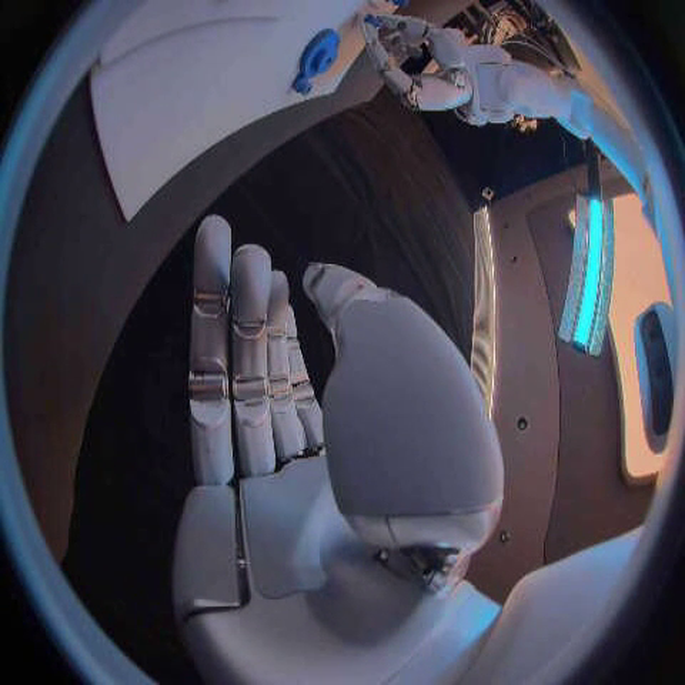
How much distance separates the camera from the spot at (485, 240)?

2.03 m

